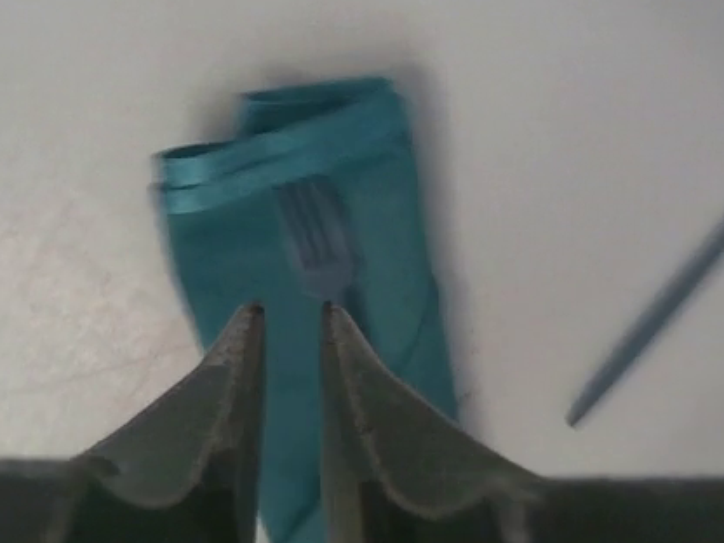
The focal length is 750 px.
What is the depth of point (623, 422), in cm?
29.1
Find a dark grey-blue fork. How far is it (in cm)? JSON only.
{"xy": [310, 206], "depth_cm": 26.6}
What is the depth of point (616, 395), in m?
0.288
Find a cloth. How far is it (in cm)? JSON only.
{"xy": [321, 127], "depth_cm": 25.1}
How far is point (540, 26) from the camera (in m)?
0.257
